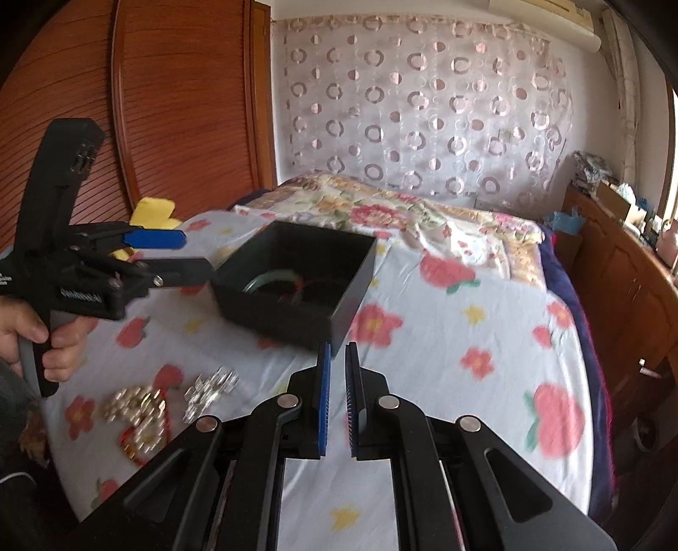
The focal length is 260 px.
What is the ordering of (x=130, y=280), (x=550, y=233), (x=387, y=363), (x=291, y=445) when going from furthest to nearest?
(x=550, y=233)
(x=387, y=363)
(x=130, y=280)
(x=291, y=445)

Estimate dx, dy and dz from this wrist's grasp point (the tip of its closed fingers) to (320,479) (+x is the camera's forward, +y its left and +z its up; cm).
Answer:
(0.9, 1.3, -9.2)

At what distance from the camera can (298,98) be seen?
1.74 m

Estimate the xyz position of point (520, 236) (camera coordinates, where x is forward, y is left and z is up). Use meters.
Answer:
(0.929, -0.799, 0.216)

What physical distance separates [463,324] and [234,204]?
47.45 inches

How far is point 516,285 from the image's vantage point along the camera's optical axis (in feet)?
0.96

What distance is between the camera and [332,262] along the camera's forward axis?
296mm

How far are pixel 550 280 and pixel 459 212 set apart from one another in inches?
21.82

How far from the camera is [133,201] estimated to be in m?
0.66

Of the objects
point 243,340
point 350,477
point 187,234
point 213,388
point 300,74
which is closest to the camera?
point 350,477

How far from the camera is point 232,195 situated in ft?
3.80

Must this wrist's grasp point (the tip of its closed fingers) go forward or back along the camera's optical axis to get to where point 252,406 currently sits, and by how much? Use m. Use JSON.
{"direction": "forward", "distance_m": 0.052}

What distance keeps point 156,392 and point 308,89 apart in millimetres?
2259

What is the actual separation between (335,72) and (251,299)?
6.937ft

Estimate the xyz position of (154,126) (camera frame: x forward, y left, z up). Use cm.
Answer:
(62.5, 65.8, 57.1)

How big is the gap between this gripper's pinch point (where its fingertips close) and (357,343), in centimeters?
10.6

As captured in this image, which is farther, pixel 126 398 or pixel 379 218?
pixel 379 218

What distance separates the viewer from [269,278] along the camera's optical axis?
27.9cm

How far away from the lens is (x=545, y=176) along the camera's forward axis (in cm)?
134.0

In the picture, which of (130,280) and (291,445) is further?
(130,280)

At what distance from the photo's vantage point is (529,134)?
1.24m

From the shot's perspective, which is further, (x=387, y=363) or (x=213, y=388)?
(x=387, y=363)

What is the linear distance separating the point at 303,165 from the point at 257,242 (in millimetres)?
2119

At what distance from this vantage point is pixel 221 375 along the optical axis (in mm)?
194

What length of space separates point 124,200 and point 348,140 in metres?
1.71

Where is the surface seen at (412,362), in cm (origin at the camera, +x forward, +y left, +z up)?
(21.4, -6.5, -6.6)

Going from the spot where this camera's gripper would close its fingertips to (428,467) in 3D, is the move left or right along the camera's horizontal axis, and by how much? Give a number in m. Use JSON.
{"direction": "right", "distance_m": 0.021}
